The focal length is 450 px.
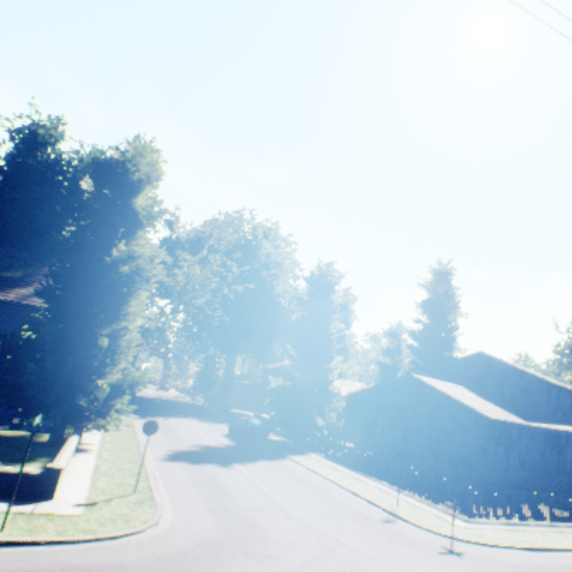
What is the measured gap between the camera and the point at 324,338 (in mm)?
38572

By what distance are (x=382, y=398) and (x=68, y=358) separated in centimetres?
2156

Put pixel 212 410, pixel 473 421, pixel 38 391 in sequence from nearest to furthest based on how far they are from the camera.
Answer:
pixel 38 391 < pixel 473 421 < pixel 212 410

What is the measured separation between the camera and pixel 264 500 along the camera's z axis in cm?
1749

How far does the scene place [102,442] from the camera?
82.5 feet

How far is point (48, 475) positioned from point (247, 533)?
19.4ft

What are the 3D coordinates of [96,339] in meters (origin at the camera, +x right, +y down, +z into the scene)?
(-8.51, 2.47, 22.65)

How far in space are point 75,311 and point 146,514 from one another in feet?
43.6

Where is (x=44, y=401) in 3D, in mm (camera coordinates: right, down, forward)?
(-11027, 5411, 23354)

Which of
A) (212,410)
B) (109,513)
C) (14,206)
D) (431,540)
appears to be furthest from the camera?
(212,410)

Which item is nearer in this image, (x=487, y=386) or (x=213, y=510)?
(x=213, y=510)

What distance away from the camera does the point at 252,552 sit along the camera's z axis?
11.8 metres

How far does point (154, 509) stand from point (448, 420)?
840 inches

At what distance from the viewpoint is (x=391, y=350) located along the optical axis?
69996mm

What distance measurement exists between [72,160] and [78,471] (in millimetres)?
41108

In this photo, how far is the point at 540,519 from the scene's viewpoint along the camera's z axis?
1960 centimetres

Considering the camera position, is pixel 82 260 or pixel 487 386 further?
pixel 487 386

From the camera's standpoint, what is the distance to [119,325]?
24.9 m

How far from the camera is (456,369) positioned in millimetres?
40662

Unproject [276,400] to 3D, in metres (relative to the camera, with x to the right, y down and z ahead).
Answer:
(-0.46, 9.46, 38.22)

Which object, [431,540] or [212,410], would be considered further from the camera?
[212,410]

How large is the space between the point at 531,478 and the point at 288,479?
2231 cm

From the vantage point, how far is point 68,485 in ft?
52.4
